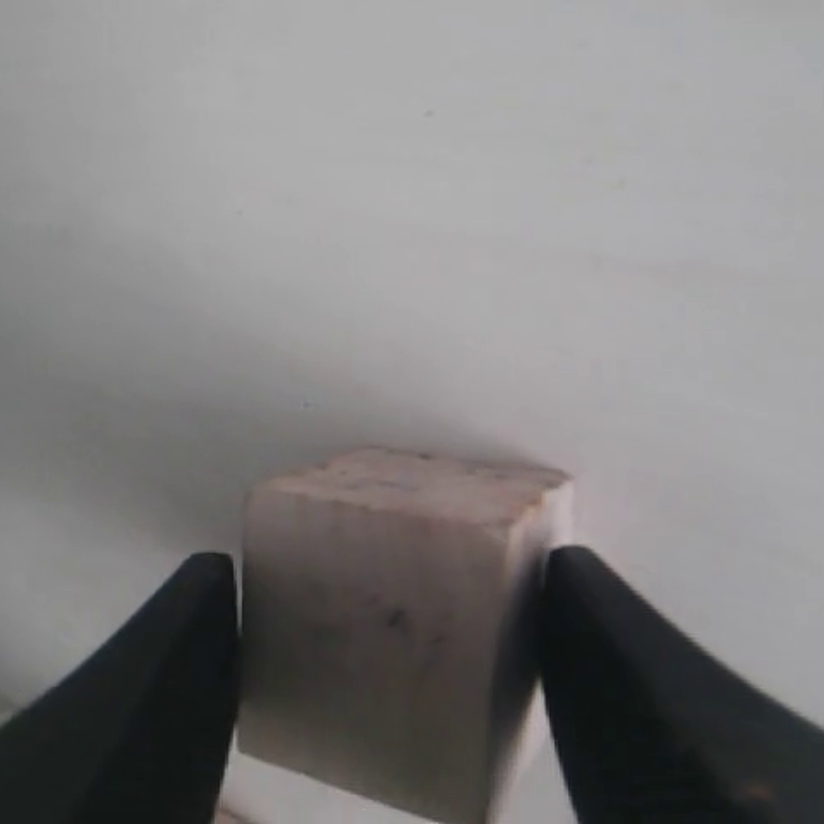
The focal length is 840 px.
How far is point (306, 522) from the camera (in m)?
0.110
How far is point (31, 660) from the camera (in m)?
0.193
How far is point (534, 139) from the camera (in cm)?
13.7
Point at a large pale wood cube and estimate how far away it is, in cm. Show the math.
Position in the image: (395, 565)
Endpoints: (242, 616), (532, 650)
Apparent size = √((532 − 242)² + (650 − 616)²) = 292 px
Physical size ≈ 3.9 cm
Distance from the camera = focal length × physical size / apparent size = 840 × 3.9 / 292 = 11.2 cm
